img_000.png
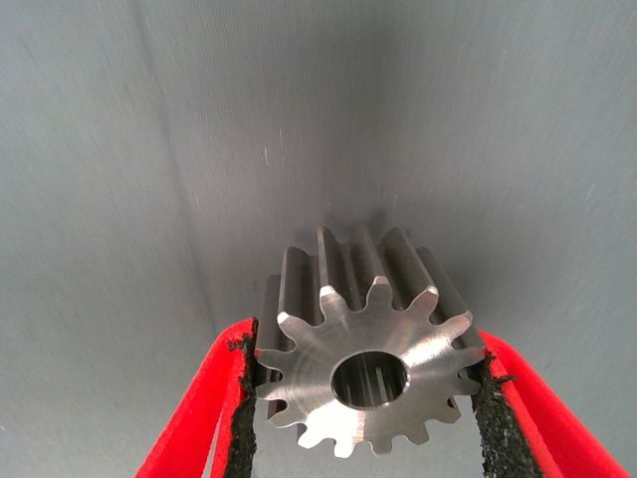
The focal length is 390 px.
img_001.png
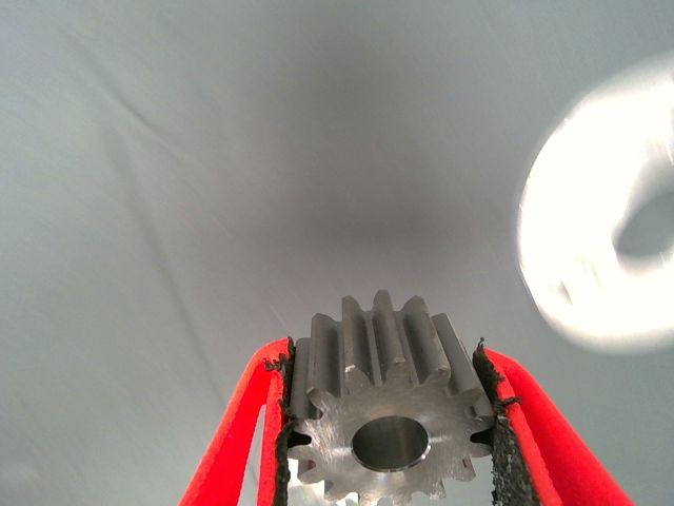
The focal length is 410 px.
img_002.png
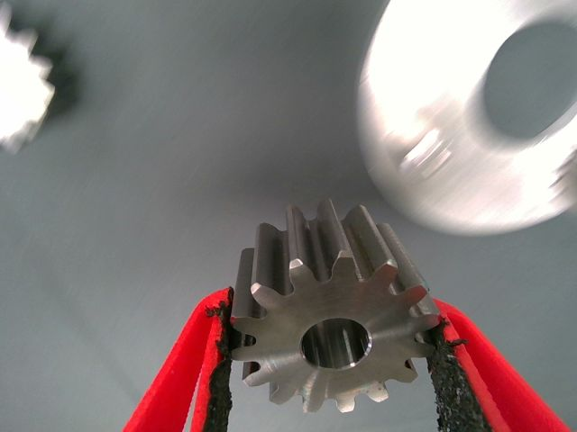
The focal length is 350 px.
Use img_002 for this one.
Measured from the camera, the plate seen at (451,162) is 0.161 meters away.
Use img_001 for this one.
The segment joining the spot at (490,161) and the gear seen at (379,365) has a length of 0.146 meters.
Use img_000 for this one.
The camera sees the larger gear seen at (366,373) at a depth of 0.086 meters.
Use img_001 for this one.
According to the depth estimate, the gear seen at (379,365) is 0.076 meters from the camera.
